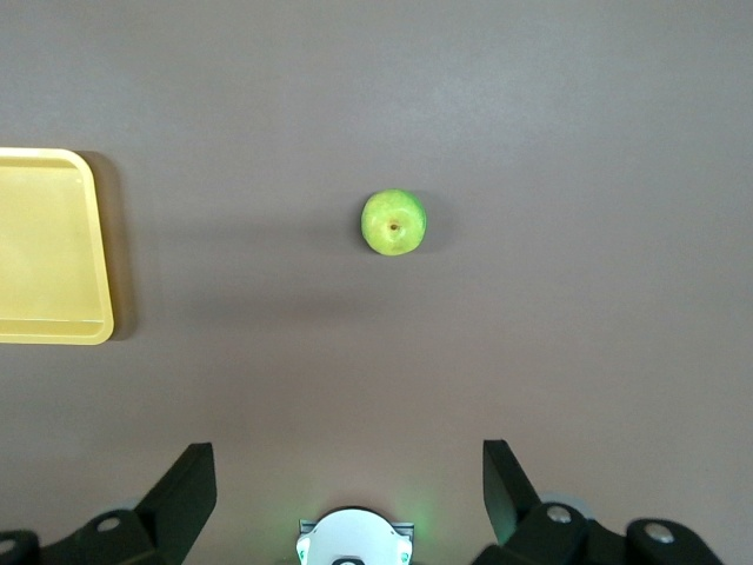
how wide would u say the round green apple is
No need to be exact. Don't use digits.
Eight centimetres
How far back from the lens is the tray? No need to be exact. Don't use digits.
Sixty-three centimetres
